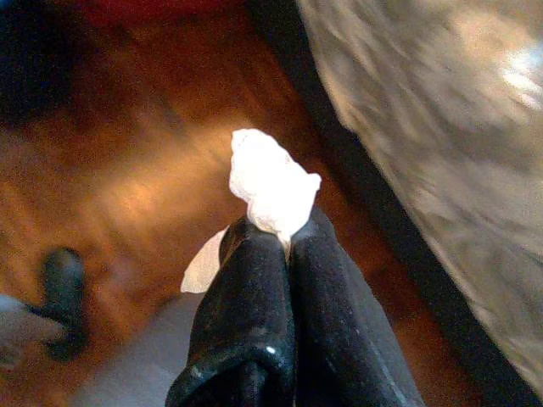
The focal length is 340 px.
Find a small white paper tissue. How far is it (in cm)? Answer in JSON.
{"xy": [277, 190], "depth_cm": 8.2}
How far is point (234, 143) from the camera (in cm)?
9.2
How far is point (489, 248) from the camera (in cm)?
36.6
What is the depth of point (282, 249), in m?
0.08
